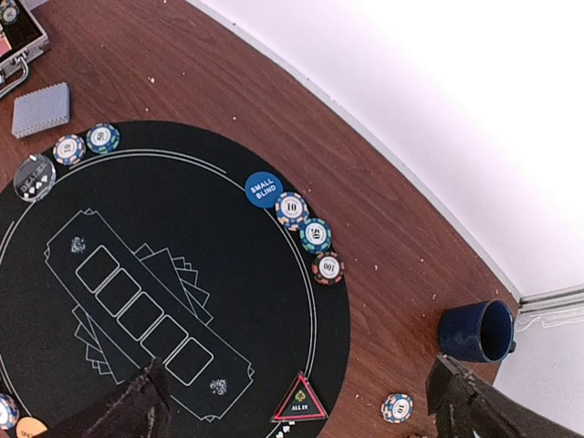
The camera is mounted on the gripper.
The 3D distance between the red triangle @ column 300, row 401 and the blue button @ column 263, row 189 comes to 25.8 cm.
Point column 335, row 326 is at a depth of 35.7 cm.
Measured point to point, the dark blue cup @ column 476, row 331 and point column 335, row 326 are 18.5 cm apart.
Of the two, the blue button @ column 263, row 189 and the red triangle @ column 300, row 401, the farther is the blue button.
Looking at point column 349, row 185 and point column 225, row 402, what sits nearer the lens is point column 225, row 402.
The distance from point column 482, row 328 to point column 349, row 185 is 30.2 cm.
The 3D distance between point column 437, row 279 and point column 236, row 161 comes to 34.0 cm.
